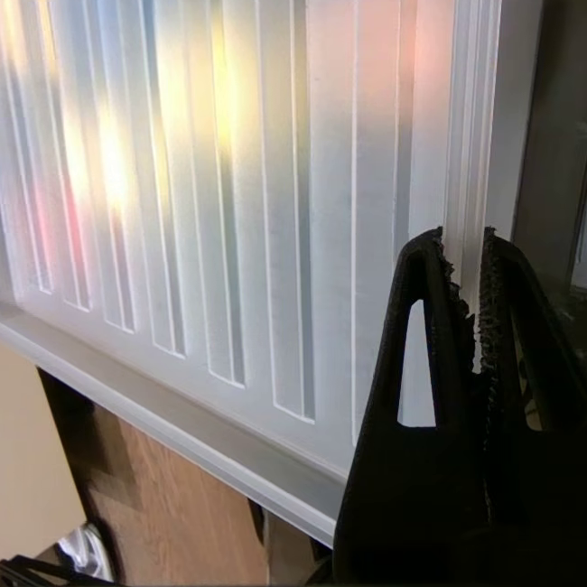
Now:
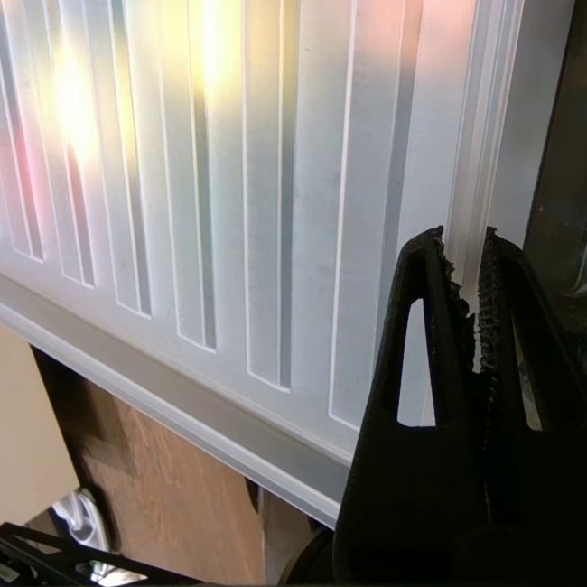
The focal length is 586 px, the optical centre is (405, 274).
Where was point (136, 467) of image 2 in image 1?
[142, 501]
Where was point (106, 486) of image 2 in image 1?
[112, 521]
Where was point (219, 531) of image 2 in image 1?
[226, 567]
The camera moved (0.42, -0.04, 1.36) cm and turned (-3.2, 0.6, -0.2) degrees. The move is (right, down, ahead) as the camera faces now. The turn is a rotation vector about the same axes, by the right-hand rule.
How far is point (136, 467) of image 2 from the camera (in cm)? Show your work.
Same point in image 1: (142, 501)
Lens distortion: small
Without the rotation = (142, 501) rotated by (3.2, -0.6, 0.2) degrees = (139, 464)
Parallax in x = 139 - 136 = 3 px, too small to triangulate
Estimated depth ≈ 131.5 cm
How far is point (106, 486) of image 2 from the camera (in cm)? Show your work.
Same point in image 1: (112, 521)
Lens distortion: small
Without the rotation = (112, 521) rotated by (3.2, -0.6, 0.2) degrees = (110, 483)
Parallax in x = 110 - 106 = 4 px, too small to triangulate
Estimated depth ≈ 144.0 cm
